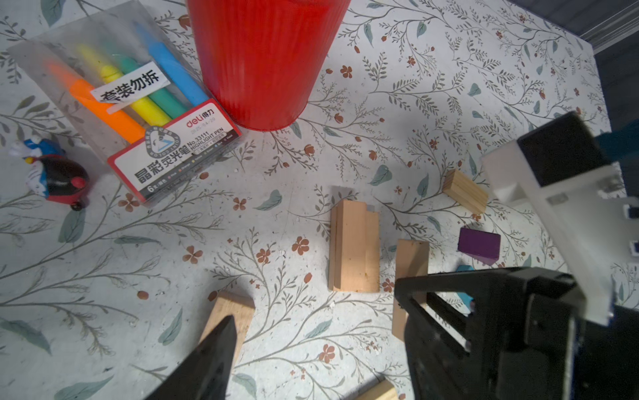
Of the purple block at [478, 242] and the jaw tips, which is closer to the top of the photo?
the purple block at [478, 242]
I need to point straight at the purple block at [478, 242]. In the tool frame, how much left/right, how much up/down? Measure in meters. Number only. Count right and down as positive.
[0.197, 0.079]
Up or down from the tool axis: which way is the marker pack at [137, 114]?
up
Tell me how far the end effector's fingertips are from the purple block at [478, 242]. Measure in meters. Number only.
0.266
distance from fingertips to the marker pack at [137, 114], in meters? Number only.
0.204
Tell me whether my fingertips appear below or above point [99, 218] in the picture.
below
